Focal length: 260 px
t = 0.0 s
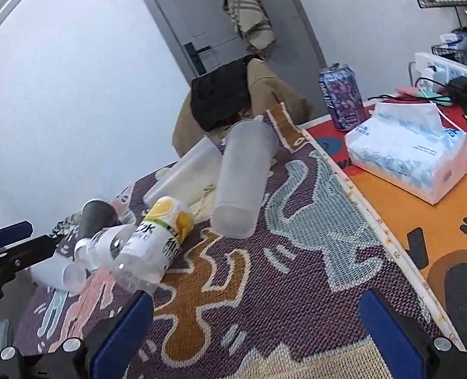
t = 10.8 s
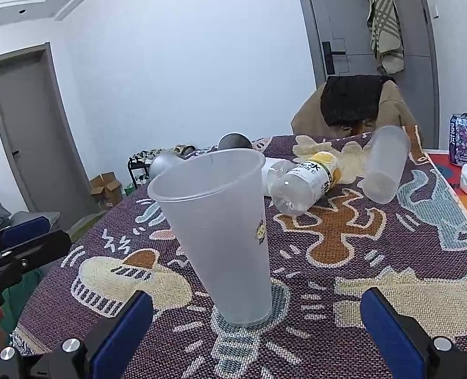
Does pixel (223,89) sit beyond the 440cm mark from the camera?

no

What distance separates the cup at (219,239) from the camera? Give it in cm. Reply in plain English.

Depth: 17.0cm.

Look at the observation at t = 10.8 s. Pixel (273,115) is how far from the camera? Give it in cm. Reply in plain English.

184.9cm or so.

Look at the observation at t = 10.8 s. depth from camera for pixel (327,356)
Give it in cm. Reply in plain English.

Estimated at 17.3cm.

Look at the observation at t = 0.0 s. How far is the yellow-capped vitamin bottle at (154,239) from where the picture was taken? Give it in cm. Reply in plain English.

The camera is 29.9cm from the yellow-capped vitamin bottle at (154,239).

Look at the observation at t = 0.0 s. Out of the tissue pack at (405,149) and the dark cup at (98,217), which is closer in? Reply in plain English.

Pretty sure it's the tissue pack.

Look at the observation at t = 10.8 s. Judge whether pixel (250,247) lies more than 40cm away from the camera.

no

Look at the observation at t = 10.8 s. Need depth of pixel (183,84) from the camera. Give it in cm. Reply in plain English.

Close to 195.5cm.

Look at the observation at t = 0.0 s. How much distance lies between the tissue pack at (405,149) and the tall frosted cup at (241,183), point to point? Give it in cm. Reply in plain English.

They're about 19.0cm apart.

